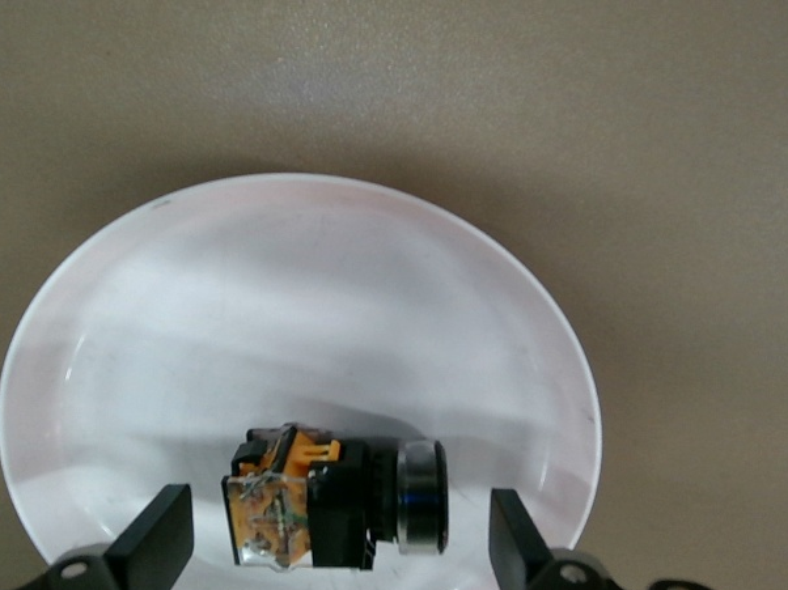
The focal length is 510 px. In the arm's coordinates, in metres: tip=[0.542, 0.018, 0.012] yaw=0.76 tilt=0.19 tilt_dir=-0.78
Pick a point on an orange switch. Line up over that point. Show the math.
Orange switch: pixel (329, 496)
Spot straight below the gripper: (345, 500)
Gap right in the image ~ -0.004 m
Gap up in the image ~ 0.013 m
Image right, in the arm's axes = (cos(yaw), sin(yaw)) = (cos(0.76), sin(0.76)) = (0.725, 0.689)
Image up, in the arm's axes = (-sin(yaw), cos(yaw)) = (-0.689, 0.725)
Move = gap right * image right + gap up * image up = -0.004 * (0.725, 0.689) + 0.013 * (-0.689, 0.725) = (-0.012, 0.007) m
Goal = tip + move = (0.542, 0.018) + (-0.012, 0.007) = (0.530, 0.025) m
Length of the move = sqrt((-0.012)**2 + 0.007**2) = 0.014 m
Lined up to begin with (within 0.02 m)? 0.014 < 0.02, so yes
